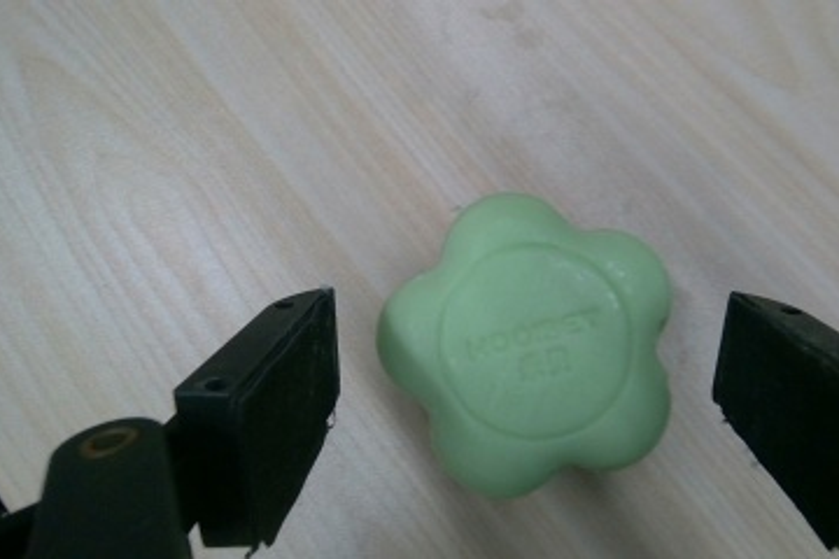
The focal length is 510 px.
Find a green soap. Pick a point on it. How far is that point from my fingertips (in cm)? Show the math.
Where the fingertips would meet: at (517, 308), depth ~ 11.2 cm
Green soap: at (520, 329), depth ~ 10.1 cm
Ahead = object depth - fingertip depth = 10.1 - 11.2 = -1.1 cm
Right of the fingertips ~ 0.0 cm
Down from the fingertips ~ 0.4 cm
Distance = sqrt(ahead**2 + right**2 + down**2) = sqrt((-1.1)**2 + 0.0**2 + 0.4**2) = 1.2 cm
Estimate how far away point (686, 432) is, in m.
0.13
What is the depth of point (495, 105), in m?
0.14
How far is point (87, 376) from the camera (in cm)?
13.4
